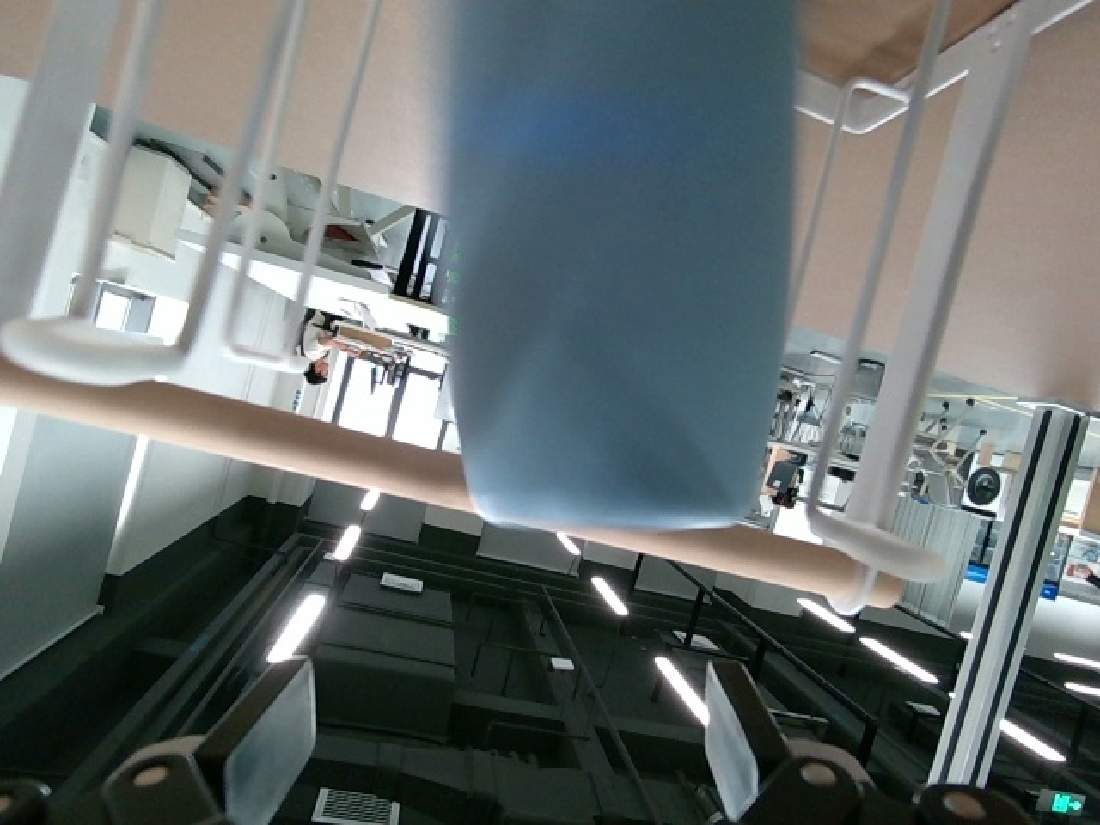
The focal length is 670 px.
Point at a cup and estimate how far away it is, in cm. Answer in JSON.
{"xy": [621, 291], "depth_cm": 10.7}
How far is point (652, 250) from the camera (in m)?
0.105
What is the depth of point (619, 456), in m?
0.112
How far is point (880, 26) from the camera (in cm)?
20.7
